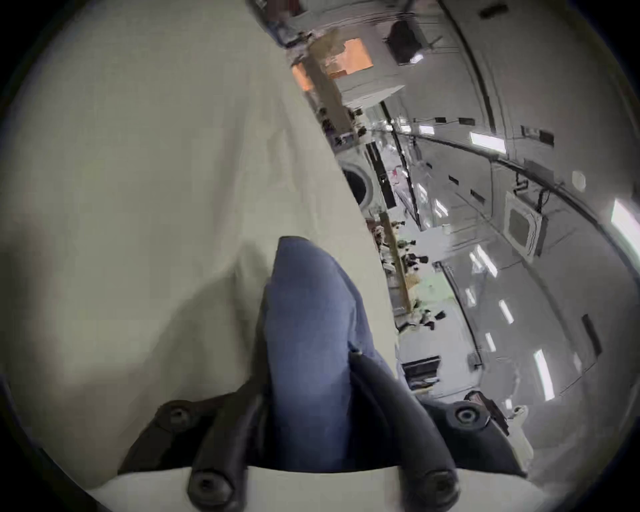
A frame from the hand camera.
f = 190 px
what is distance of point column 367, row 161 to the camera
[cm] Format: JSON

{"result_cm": 125}

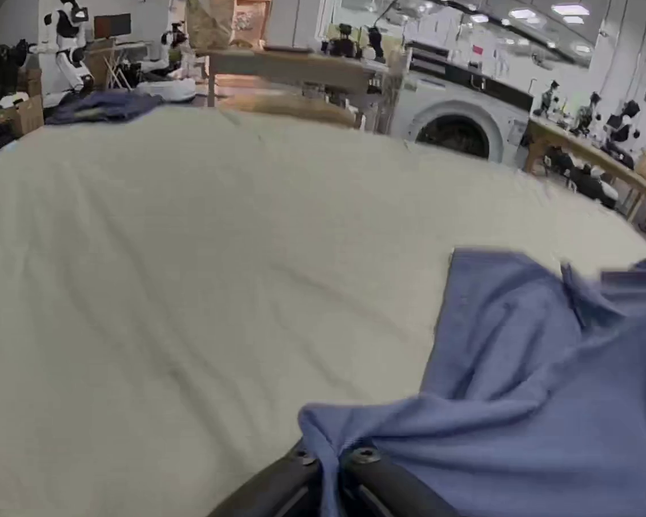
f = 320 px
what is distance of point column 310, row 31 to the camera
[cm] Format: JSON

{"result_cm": 489}

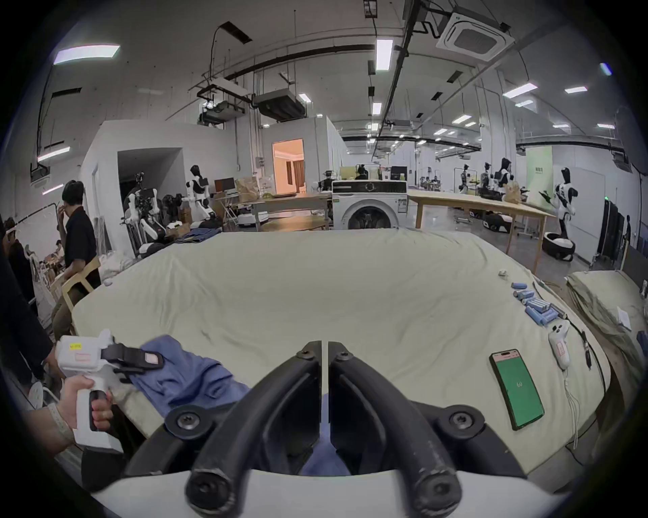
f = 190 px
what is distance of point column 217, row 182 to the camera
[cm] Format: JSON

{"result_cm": 459}

